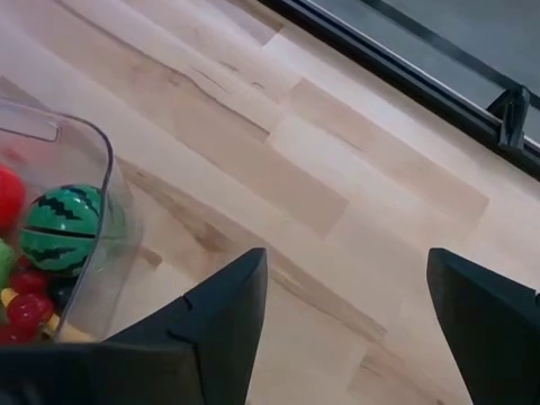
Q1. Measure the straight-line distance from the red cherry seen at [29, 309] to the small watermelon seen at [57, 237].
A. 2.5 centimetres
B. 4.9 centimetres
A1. B.

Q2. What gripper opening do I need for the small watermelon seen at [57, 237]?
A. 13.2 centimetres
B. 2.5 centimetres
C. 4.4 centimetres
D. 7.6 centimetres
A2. C.

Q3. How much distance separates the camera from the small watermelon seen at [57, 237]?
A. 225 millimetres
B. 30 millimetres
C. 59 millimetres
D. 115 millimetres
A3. A.

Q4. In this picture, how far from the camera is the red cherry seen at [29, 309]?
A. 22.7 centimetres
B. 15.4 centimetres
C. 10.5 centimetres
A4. A.

